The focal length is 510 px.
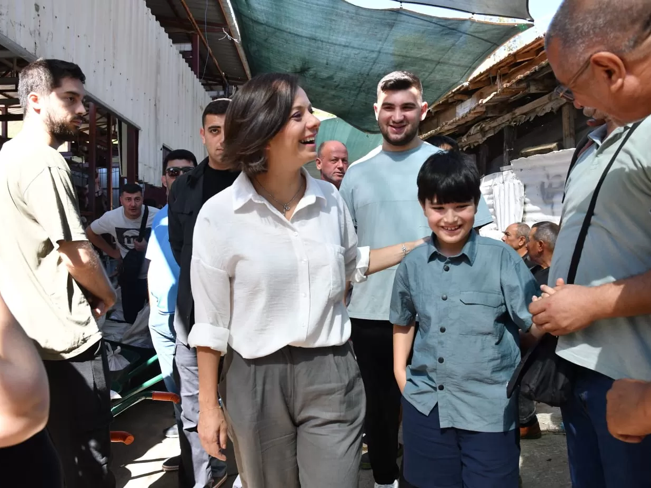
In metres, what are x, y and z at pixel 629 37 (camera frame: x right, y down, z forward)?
(0.67, -0.45, 1.13)

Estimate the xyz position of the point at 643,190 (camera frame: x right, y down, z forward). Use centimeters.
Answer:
(89, -15, 144)

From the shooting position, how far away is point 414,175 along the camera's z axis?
2.83 meters

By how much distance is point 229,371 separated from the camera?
5.88 ft

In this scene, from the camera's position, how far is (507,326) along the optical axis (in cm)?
217

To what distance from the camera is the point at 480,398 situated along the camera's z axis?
2040mm

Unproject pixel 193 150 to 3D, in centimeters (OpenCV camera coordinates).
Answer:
(-306, -217, 1190)

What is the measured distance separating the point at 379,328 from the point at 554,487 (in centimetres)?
146

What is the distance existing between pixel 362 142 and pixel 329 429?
9342mm

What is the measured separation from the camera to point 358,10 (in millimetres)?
5559

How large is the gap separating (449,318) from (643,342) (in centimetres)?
78

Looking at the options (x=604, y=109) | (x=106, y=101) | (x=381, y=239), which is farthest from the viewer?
(x=106, y=101)

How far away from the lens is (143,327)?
4.44 meters

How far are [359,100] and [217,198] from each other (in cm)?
601

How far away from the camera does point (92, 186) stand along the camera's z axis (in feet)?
21.5

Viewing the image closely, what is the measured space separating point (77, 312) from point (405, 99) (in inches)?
77.4

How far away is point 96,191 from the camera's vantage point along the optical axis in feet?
23.6

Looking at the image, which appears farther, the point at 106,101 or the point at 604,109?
the point at 106,101

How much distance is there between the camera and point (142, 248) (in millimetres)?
4798

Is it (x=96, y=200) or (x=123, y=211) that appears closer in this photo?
(x=123, y=211)

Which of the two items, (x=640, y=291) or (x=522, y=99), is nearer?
(x=640, y=291)

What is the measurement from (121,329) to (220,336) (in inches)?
131

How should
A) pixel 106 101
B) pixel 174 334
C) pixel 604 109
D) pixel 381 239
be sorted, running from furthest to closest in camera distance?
pixel 106 101 → pixel 174 334 → pixel 381 239 → pixel 604 109
